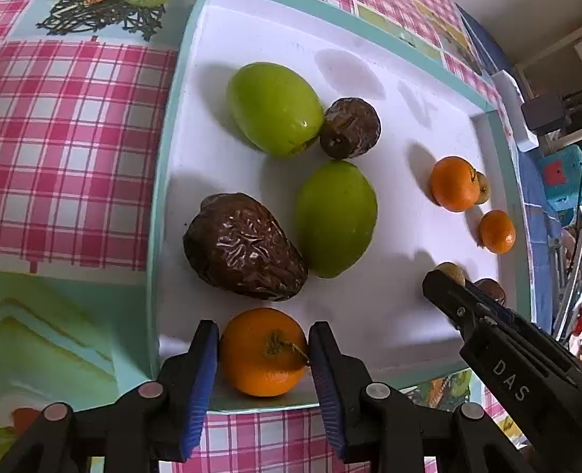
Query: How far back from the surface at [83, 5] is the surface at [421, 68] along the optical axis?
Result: ~10.0cm
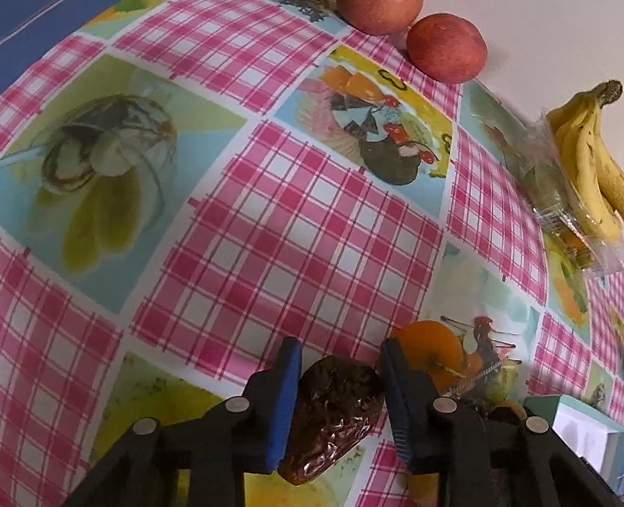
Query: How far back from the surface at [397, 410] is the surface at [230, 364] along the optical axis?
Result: ~3.5cm
